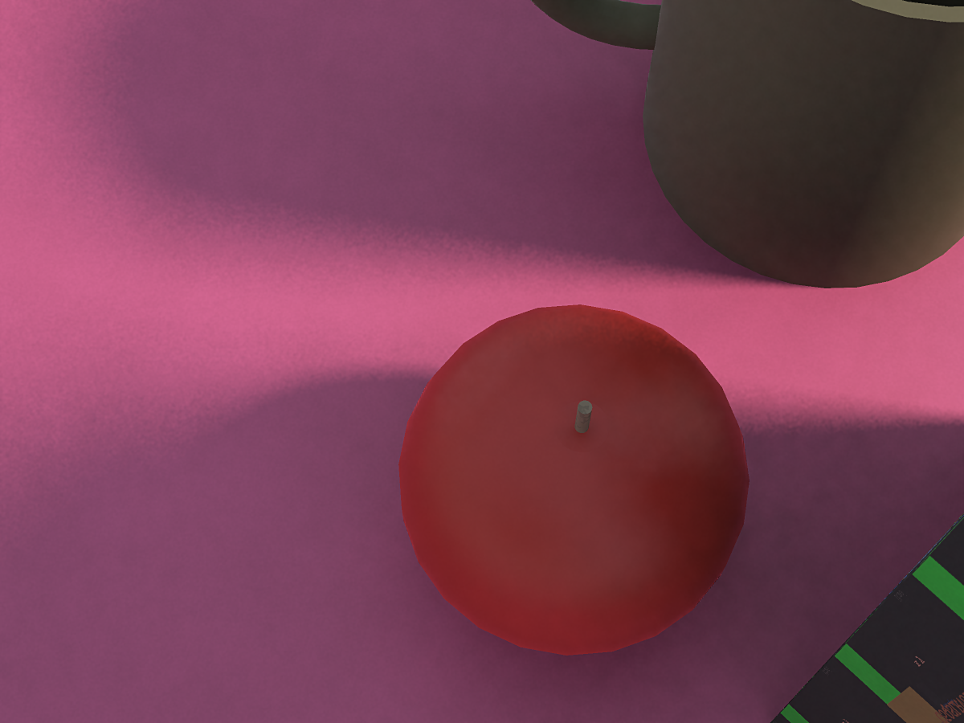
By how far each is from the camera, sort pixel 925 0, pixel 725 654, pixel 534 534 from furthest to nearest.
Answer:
pixel 925 0 → pixel 725 654 → pixel 534 534

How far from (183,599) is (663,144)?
0.469 ft

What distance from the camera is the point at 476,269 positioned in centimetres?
38.7

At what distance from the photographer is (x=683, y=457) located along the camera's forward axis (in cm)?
31.0

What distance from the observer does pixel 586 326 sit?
32.1 cm

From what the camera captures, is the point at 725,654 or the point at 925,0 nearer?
the point at 725,654

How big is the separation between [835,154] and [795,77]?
0.94 inches

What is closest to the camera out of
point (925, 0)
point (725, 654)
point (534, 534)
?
point (534, 534)

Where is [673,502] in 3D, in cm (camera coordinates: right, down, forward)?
(3.4, 2.5, 30.8)

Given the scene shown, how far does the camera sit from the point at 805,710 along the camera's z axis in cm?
32.3

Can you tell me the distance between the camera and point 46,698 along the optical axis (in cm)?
35.2

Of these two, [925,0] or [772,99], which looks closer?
[772,99]

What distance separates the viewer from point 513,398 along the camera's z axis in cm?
31.2

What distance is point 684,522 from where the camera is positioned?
1.017ft

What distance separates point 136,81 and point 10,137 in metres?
0.032

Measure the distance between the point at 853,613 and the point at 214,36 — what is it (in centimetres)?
19.8

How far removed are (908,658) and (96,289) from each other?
205 mm

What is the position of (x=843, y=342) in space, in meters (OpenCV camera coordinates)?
(0.080, -0.004, 0.381)

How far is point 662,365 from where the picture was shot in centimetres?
31.8

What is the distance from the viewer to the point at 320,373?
0.378 metres

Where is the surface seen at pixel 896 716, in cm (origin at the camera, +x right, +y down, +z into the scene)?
(6.8, 5.9, 28.4)

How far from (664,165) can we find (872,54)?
9.3cm
